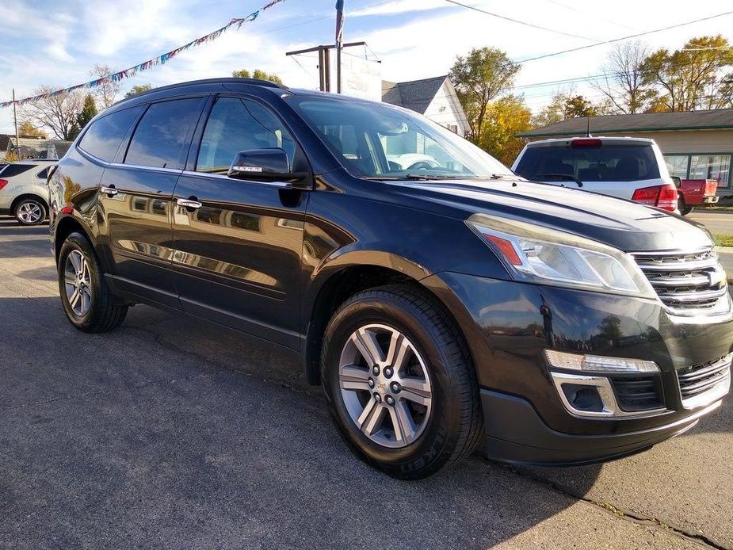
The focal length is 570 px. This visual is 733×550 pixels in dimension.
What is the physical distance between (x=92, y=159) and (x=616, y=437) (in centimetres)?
425

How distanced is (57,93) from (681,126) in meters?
29.3

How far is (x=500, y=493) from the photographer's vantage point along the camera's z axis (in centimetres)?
250

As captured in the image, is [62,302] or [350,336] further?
[62,302]

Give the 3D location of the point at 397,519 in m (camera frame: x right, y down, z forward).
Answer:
(0.12, 0.98, 2.28)

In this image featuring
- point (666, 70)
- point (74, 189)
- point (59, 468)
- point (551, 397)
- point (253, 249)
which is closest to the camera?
point (551, 397)

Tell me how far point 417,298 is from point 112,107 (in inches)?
142

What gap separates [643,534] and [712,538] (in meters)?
0.26

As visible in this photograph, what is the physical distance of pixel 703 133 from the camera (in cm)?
2916

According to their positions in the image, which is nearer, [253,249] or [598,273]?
[598,273]

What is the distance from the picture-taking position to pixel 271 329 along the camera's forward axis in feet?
10.2

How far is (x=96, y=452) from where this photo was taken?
277 centimetres

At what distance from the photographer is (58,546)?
2076mm

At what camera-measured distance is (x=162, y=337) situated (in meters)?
4.73

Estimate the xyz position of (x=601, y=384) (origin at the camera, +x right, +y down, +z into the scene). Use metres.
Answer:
(0.85, 0.40, 2.07)

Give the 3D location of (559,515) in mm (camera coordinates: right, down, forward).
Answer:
(786, 982, 2336)

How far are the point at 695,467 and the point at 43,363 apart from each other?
4.07 meters

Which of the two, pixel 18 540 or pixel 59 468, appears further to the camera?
pixel 59 468

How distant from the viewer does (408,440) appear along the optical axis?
2.47 meters

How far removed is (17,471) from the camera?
8.46 feet

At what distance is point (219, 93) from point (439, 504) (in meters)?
2.68

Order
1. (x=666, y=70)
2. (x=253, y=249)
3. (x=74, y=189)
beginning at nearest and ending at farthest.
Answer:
(x=253, y=249)
(x=74, y=189)
(x=666, y=70)

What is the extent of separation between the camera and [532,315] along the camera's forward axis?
2084 millimetres
